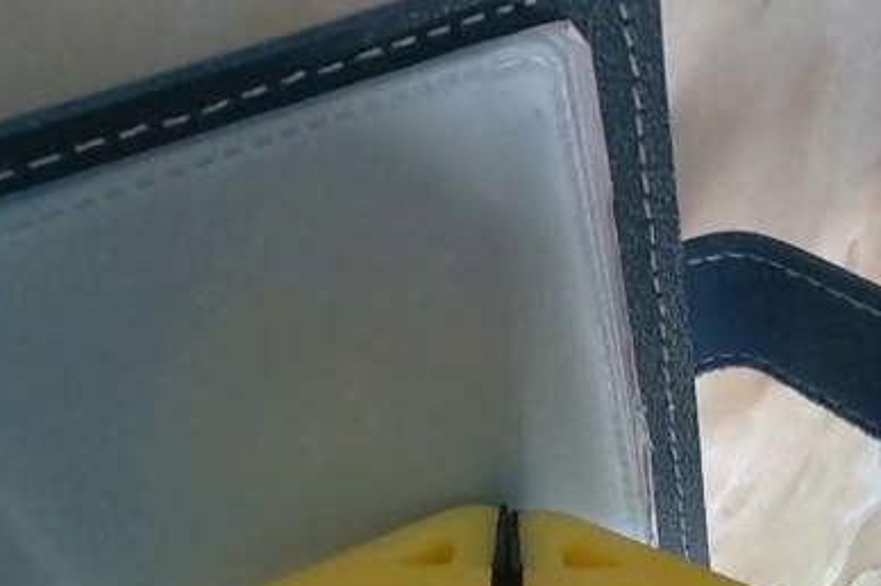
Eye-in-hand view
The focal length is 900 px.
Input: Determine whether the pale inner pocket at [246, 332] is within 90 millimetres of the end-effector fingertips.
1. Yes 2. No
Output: 1
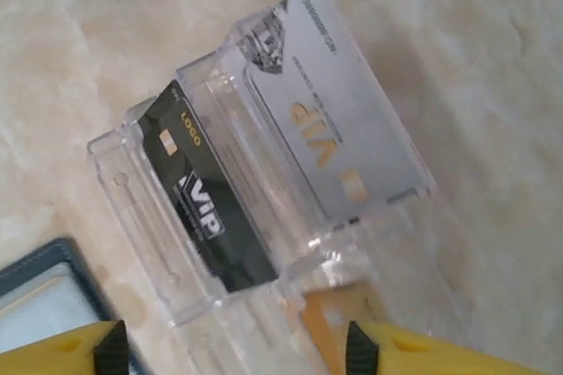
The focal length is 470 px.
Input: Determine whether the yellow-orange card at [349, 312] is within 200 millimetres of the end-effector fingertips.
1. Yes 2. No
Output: 1
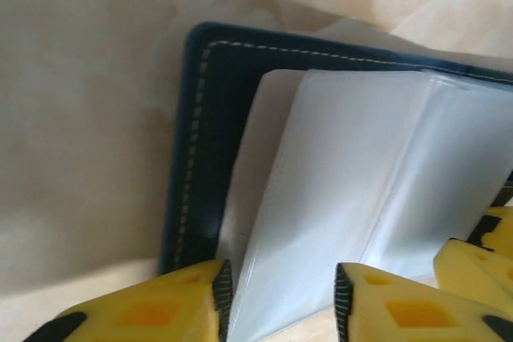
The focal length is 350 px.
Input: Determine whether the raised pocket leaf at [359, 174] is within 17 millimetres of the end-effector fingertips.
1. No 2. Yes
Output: 1
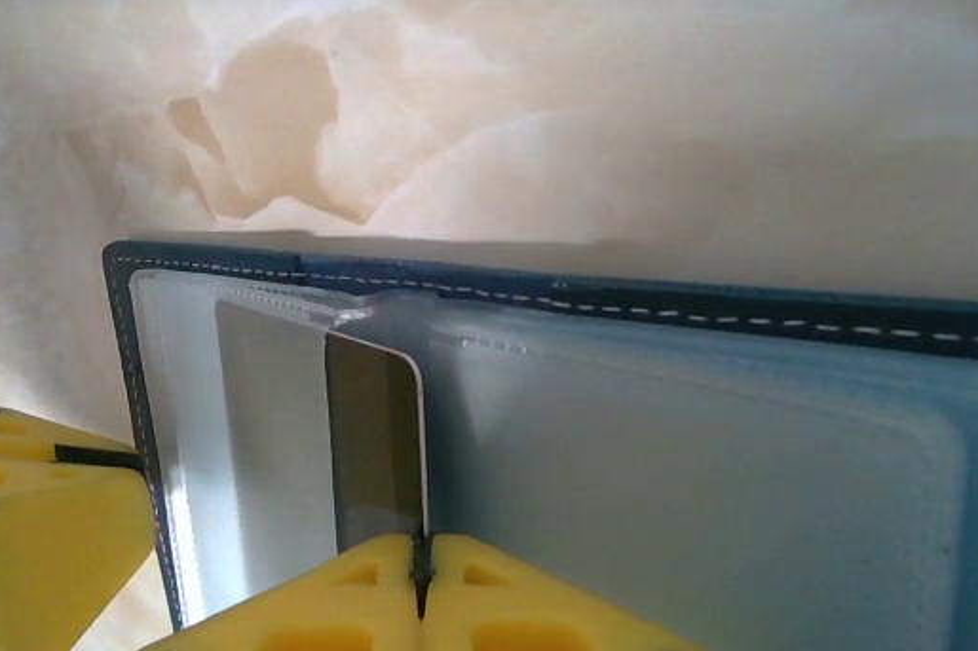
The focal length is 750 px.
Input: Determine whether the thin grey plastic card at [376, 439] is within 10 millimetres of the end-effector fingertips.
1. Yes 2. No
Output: 2
